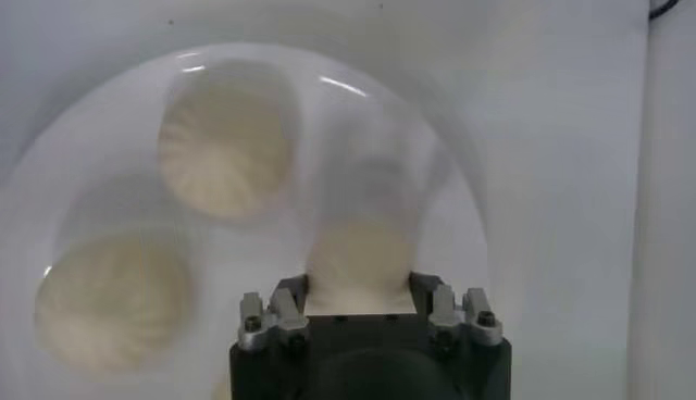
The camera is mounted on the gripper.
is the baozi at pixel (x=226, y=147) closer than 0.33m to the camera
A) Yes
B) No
A
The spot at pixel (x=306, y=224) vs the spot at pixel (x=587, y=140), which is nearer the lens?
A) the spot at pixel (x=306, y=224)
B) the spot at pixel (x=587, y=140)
A
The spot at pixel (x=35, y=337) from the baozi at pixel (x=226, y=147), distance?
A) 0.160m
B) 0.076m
A
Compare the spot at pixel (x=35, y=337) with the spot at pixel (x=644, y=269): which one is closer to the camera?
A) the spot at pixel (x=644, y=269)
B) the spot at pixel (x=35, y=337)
B
